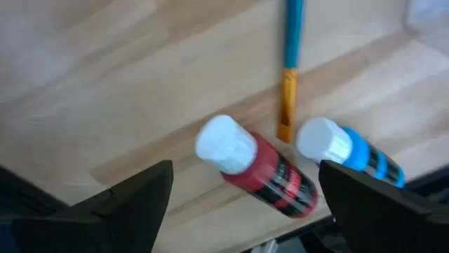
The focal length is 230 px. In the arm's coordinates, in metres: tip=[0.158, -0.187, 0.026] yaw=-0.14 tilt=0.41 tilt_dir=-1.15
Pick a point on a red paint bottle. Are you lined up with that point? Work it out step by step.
Red paint bottle: pixel (255, 168)
Where the gripper would land: (239, 148)
Error right in the image ≈ 0.008 m
Error up in the image ≈ -0.013 m
Image right, in the arm's axes = (cos(yaw), sin(yaw)) = (cos(-0.14), sin(-0.14)) = (0.990, -0.140)
Image up, in the arm's axes = (-sin(yaw), cos(yaw)) = (0.140, 0.990)
Move = error right · image right + error up · image up = 0.008 · (0.990, -0.140) + (-0.013) · (0.140, 0.990) = (0.006, -0.014) m
Target = tip + move = (0.158, -0.187) + (0.006, -0.014) = (0.164, -0.201) m
Length of the move = √(0.006² + (-0.014)²) = 0.015 m
Lined up (within 0.02 m)? 0.015 < 0.02, so yes
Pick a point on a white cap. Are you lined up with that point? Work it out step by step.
White cap: pixel (226, 144)
Where the gripper would land: (239, 148)
Error right in the image ≈ -0.006 m
Error up in the image ≈ 0.003 m
Image right, in the arm's axes = (cos(yaw), sin(yaw)) = (cos(-0.14), sin(-0.14)) = (0.990, -0.140)
Image up, in the arm's axes = (-sin(yaw), cos(yaw)) = (0.140, 0.990)
Move = error right · image right + error up · image up = -0.006 · (0.990, -0.140) + 0.003 · (0.140, 0.990) = (-0.006, 0.004) m
Target = tip + move = (0.158, -0.187) + (-0.006, 0.004) = (0.152, -0.183) m
Length of the move = √((-0.006)² + 0.004²) = 0.007 m
Lined up (within 0.02 m)? 0.007 < 0.02, so yes
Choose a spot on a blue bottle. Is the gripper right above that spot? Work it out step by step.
Blue bottle: pixel (327, 141)
Where the gripper would land: (239, 148)
Error right in the image ≈ 0.055 m
Error up in the image ≈ -0.007 m (measured in the arm's xy plane; from this camera angle, the point appears above the landing spot)
Image right, in the arm's axes = (cos(yaw), sin(yaw)) = (cos(-0.14), sin(-0.14)) = (0.990, -0.140)
Image up, in the arm's axes = (-sin(yaw), cos(yaw)) = (0.140, 0.990)
Move = error right · image right + error up · image up = 0.055 · (0.990, -0.140) + (-0.007) · (0.140, 0.990) = (0.053, -0.015) m
Target = tip + move = (0.158, -0.187) + (0.053, -0.015) = (0.211, -0.202) m
Length of the move = √(0.053² + (-0.015)²) = 0.055 m
Lined up (within 0.02 m)? 0.055 ≥ 0.02, so no
